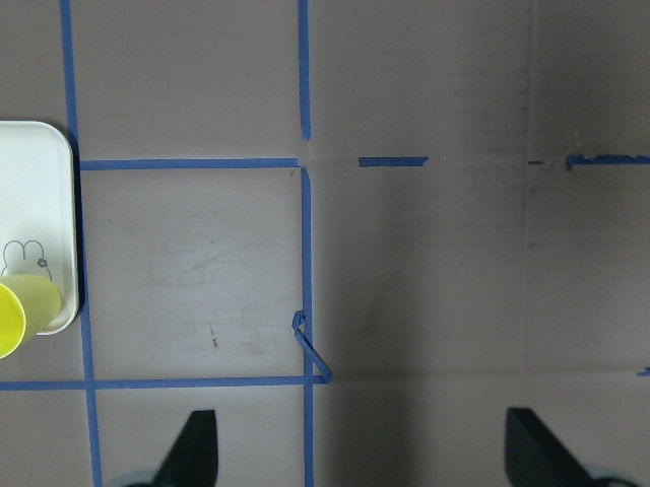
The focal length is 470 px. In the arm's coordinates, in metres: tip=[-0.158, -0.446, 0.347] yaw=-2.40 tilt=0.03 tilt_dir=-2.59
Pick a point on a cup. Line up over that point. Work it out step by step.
Cup: at (30, 299)
Going straight down, the gripper lands at: (331, 262)
Error right in the picture ≈ -0.284 m
Error up in the picture ≈ -0.021 m
Picture right, in the arm's axes = (cos(yaw), sin(yaw)) = (cos(-2.40), sin(-2.40)) = (-0.737, -0.675)
Picture up, in the arm's axes = (-sin(yaw), cos(yaw)) = (0.675, -0.737)
Move = error right * picture right + error up * picture up = -0.284 * (-0.737, -0.675) + (-0.021) * (0.675, -0.737) = (0.195, 0.207) m
New position = tip + move = (-0.158, -0.446) + (0.195, 0.207) = (0.037, -0.239) m
Length of the move = sqrt(0.195^2 + 0.207^2) = 0.284 m
Lined up before moving (within 0.02 m)? 0.284 >= 0.02, so no
